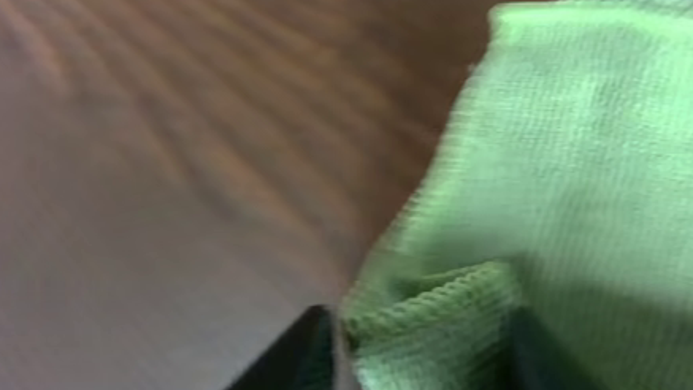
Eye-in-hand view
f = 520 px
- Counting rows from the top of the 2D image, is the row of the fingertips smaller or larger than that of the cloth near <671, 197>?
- larger
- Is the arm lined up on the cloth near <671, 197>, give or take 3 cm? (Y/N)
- N
